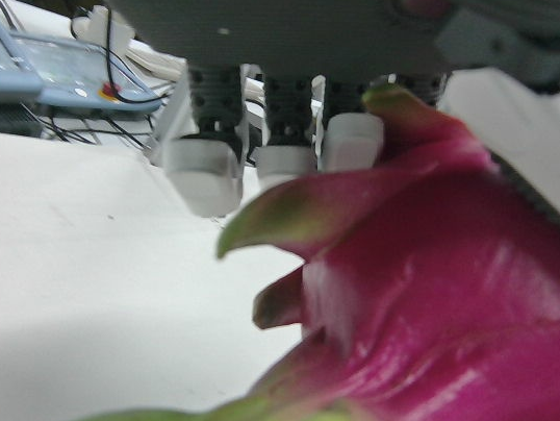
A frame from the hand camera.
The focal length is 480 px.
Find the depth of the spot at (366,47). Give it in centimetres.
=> 8.8 centimetres.
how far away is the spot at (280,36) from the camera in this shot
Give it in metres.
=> 0.088 metres.
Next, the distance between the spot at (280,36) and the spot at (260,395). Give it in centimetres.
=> 7.2 centimetres.
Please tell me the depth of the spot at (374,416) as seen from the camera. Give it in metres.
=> 0.088 metres.
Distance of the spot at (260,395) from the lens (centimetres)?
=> 10.1 centimetres.
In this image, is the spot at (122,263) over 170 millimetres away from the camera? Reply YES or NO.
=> YES.
